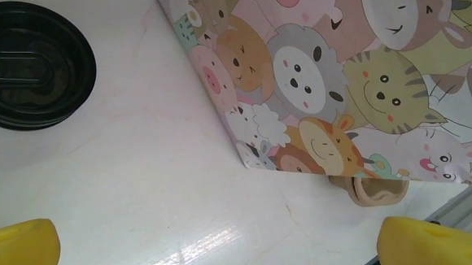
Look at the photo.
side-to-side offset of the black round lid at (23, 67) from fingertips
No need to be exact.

14 centimetres left

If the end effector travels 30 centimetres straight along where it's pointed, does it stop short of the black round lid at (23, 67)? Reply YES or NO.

NO

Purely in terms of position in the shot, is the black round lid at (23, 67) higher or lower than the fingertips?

higher

